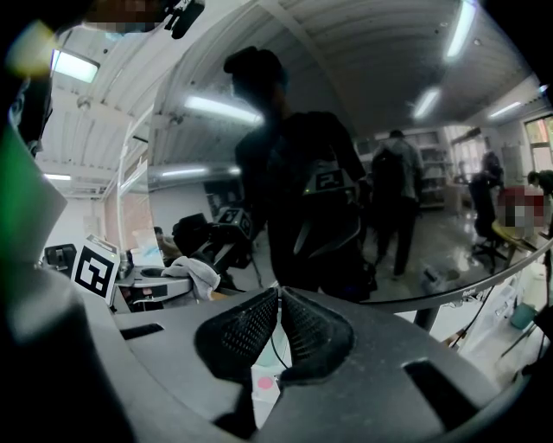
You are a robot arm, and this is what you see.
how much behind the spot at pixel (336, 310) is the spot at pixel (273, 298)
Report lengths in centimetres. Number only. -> 3.5
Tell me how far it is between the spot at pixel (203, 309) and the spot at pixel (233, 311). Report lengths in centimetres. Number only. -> 1.8
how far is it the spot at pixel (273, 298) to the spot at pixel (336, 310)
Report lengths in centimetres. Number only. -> 5.2
